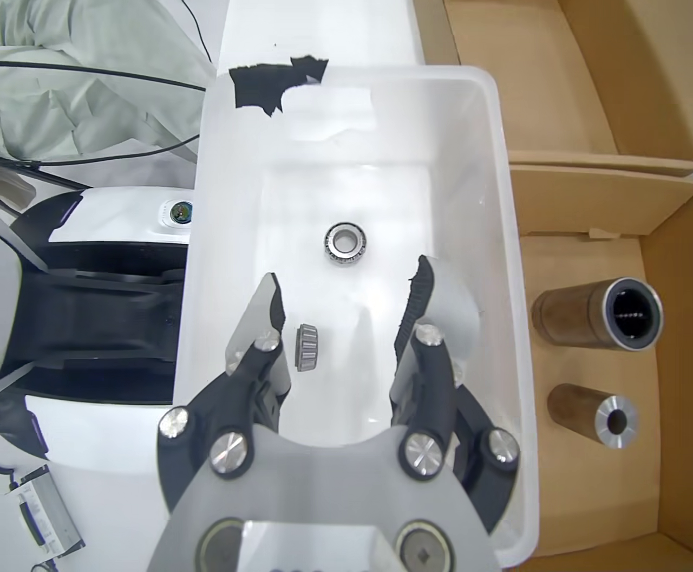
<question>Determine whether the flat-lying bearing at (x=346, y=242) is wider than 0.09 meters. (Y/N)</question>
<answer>N</answer>
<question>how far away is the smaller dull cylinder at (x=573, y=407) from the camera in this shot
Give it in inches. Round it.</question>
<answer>7</answer>
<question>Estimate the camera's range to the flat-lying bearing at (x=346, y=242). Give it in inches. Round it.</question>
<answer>9</answer>
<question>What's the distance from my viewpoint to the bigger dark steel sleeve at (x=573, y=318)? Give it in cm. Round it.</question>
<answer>18</answer>
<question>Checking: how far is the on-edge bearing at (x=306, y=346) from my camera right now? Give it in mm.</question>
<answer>196</answer>
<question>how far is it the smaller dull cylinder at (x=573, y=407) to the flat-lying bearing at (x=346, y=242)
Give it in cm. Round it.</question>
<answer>23</answer>
